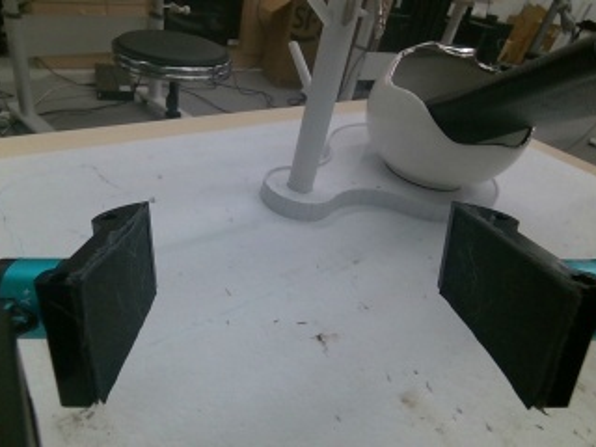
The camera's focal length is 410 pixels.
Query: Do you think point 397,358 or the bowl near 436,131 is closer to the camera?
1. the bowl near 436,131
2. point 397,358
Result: 2
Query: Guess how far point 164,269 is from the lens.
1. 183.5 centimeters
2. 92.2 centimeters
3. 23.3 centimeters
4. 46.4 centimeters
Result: 3
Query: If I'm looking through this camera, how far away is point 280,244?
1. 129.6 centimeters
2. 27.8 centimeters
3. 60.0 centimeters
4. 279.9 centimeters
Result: 2
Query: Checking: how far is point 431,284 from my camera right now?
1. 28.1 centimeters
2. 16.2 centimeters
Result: 1
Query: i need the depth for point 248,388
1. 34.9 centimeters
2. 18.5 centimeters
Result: 2
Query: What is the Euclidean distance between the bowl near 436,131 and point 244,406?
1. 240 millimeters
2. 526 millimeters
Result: 1
